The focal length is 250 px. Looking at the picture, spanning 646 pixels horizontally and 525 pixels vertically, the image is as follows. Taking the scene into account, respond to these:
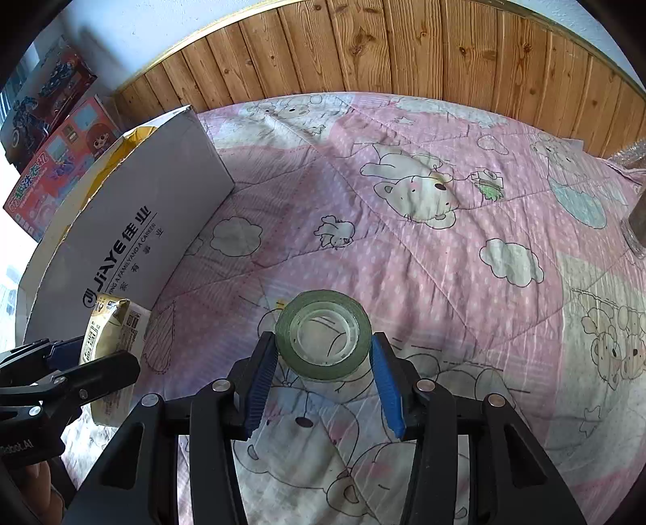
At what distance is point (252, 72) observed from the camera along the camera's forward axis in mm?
377

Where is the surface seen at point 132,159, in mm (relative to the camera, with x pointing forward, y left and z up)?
(146, 160, 96)

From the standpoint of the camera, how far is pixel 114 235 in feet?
0.500

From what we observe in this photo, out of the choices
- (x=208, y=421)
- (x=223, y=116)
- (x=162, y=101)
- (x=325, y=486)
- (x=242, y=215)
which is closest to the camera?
(x=208, y=421)

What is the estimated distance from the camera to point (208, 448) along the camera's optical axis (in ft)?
0.162

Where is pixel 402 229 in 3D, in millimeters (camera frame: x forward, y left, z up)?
(200, -67, 37)

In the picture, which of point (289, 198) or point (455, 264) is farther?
point (289, 198)

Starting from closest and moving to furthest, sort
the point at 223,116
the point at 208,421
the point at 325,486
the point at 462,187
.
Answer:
1. the point at 208,421
2. the point at 325,486
3. the point at 462,187
4. the point at 223,116

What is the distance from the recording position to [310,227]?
21.9 cm

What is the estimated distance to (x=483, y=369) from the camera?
0.132m

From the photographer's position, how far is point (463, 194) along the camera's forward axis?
8.13 inches

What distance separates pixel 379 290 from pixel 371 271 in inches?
0.66

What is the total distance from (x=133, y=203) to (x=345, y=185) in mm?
202

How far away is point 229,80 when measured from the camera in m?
0.402

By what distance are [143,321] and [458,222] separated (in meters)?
0.244

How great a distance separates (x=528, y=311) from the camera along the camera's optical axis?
14.1 centimetres

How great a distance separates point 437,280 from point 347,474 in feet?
0.489

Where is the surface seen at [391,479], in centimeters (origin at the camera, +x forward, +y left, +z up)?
(11.0, -4.2, -12.7)

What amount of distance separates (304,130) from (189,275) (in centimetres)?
25.4

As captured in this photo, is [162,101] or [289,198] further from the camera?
[162,101]

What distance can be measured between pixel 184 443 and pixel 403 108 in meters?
0.492

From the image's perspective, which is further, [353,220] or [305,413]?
[353,220]

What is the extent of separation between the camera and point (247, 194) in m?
0.265
